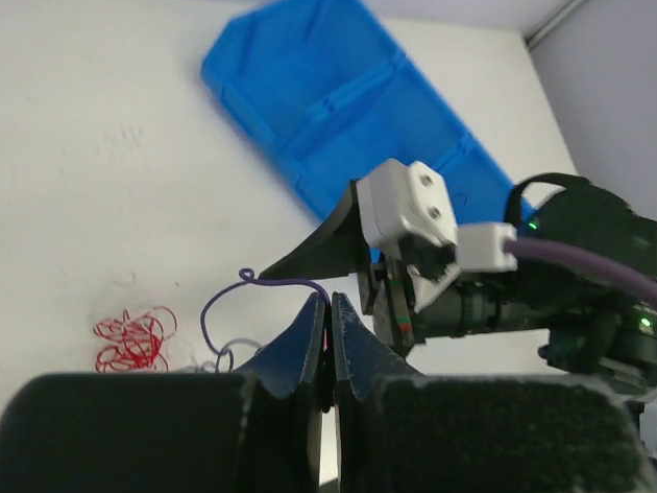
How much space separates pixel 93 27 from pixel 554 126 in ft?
2.797

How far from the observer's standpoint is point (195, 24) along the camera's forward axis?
1.960 feet

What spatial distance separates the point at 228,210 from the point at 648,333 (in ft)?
1.477

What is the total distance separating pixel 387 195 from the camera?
192 millimetres

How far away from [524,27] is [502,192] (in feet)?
1.728

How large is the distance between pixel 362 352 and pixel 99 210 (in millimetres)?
483

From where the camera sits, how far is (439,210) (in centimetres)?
19.8

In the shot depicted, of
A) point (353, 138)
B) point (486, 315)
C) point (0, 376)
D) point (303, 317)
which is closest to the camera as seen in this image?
point (303, 317)

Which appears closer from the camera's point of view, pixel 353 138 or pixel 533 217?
pixel 533 217

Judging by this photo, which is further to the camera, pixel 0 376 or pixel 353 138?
pixel 353 138

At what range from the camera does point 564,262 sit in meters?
0.182

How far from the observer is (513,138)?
80.0cm

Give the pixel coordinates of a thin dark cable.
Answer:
(203, 319)

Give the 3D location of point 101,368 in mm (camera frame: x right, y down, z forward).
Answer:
(-241, 129, 431)

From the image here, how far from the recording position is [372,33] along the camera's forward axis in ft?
1.949

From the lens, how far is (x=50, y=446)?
0.030 meters

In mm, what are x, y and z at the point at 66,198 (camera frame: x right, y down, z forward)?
(-301, -54, 470)

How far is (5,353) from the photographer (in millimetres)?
410
